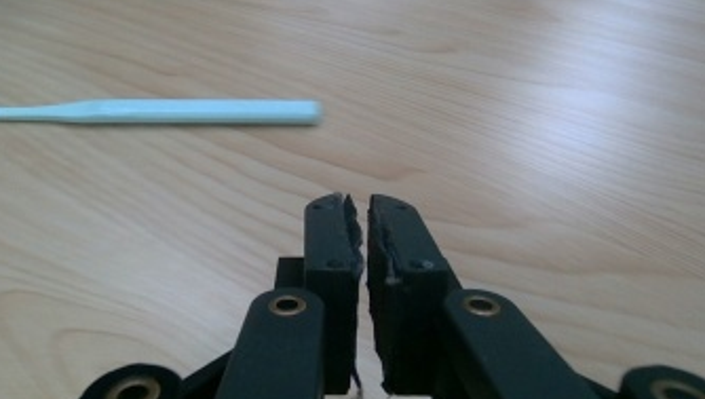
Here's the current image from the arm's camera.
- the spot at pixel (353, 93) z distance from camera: 24 cm.
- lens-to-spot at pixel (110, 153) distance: 20 cm.
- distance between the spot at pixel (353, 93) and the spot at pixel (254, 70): 6 cm.
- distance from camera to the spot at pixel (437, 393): 8 cm.
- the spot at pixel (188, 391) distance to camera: 6 cm.
